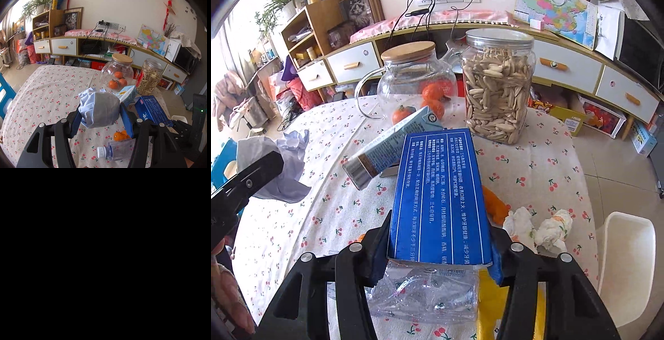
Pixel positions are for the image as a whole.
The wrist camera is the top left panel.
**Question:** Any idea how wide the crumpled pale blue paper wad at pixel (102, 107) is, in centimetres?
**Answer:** 5.7 centimetres

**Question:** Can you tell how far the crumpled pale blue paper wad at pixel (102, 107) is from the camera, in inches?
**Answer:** 3.8 inches

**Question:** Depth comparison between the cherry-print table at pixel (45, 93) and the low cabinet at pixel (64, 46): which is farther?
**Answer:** the low cabinet

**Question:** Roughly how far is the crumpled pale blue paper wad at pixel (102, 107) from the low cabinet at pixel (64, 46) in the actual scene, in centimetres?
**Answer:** 91.3 centimetres

